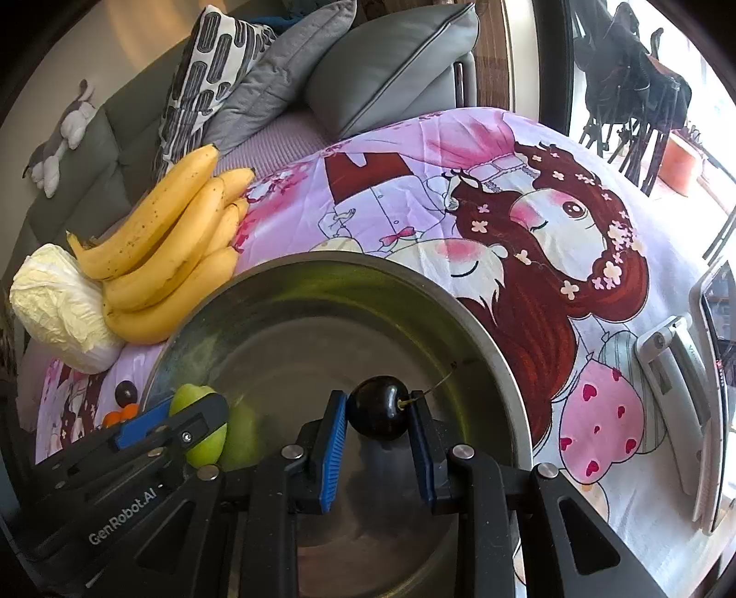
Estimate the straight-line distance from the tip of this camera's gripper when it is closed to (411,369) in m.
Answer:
0.030

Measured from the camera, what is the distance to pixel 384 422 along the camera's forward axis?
10.7 centimetres

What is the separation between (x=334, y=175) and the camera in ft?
0.888

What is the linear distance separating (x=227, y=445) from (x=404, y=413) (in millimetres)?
123

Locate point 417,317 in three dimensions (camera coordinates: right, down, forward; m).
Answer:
(0.023, -0.003, 0.143)

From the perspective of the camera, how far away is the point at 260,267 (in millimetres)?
173

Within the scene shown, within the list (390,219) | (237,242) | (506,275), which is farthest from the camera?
(237,242)

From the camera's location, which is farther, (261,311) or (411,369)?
(261,311)

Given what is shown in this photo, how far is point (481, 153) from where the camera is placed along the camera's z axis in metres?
0.229

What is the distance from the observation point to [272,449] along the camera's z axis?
14.7 centimetres

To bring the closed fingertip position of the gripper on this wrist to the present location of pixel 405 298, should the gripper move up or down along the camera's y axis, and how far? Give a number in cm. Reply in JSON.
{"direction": "up", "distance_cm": 5.0}

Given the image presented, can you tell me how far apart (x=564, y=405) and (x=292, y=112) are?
2.004 ft

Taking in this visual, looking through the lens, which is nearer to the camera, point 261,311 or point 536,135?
point 261,311

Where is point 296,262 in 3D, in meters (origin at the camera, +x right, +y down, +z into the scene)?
(-0.047, -0.038, 0.166)

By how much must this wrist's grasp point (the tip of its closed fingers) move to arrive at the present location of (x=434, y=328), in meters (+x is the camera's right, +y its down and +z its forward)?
(0.029, -0.035, 0.007)

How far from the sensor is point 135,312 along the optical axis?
20.1cm

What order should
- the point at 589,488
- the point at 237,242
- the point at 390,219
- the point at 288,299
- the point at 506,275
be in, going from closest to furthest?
the point at 589,488 < the point at 506,275 < the point at 288,299 < the point at 390,219 < the point at 237,242

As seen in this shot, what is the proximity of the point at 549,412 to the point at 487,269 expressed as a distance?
0.093 meters

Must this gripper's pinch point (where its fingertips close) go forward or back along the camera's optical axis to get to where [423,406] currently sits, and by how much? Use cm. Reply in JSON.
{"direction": "back", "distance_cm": 2.6}

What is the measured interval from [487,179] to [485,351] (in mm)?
175

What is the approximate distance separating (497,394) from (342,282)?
0.105 m

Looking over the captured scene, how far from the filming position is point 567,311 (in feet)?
0.449

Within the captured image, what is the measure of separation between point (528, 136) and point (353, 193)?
212 mm

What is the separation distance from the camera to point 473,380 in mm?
120

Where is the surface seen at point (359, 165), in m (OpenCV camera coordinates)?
(-0.014, -0.170, 0.270)

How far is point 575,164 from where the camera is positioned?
0.633 feet

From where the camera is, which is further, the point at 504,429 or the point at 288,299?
the point at 288,299
